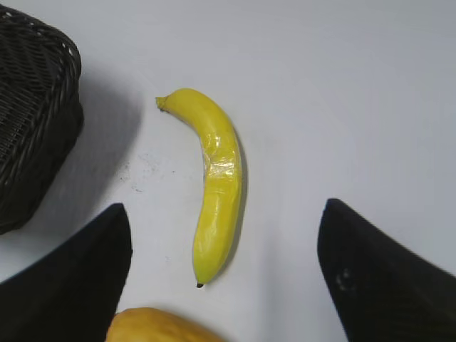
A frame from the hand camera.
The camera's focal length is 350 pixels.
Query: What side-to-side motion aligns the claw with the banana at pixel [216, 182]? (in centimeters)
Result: Left: 0.6 cm
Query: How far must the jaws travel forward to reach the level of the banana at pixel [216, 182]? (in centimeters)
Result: 16.0 cm
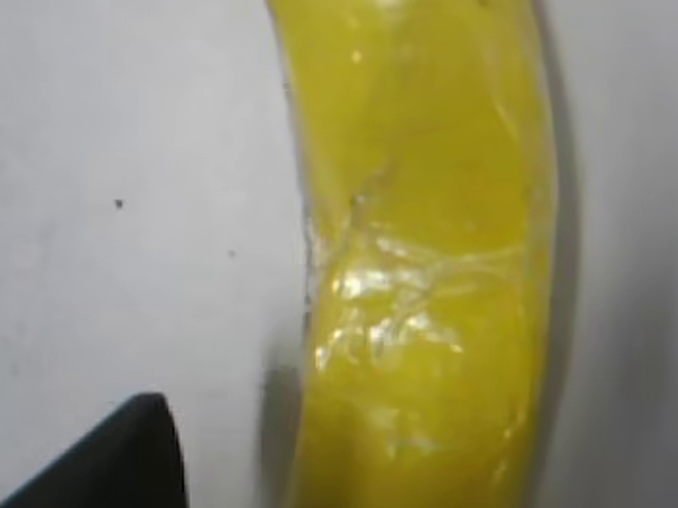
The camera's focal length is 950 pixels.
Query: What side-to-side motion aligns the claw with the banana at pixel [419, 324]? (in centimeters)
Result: Left: 0.3 cm
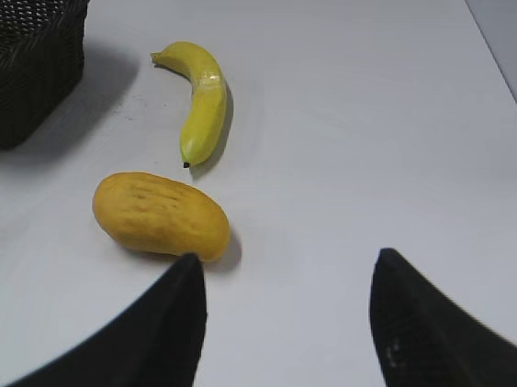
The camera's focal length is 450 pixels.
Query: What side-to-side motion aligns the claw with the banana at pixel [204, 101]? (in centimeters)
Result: Left: 7.7 cm
